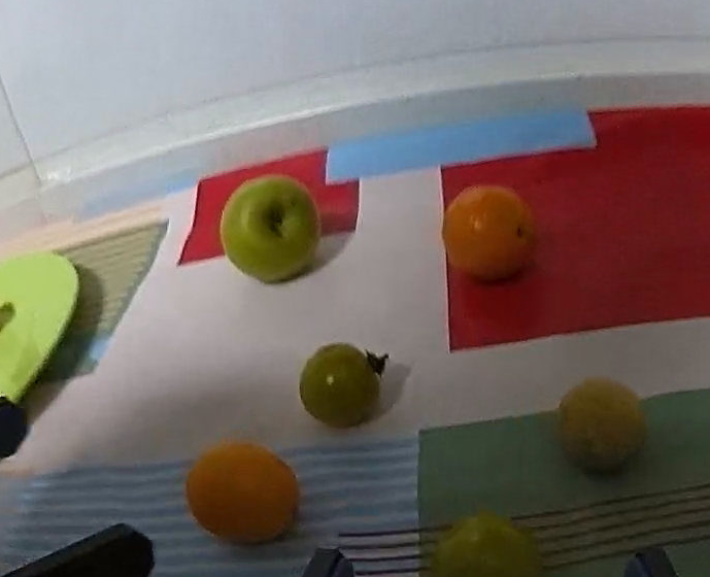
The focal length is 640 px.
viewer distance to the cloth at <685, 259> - 10.0 inches
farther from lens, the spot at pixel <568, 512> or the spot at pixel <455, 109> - the spot at pixel <455, 109>
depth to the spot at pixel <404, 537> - 7.0 inches
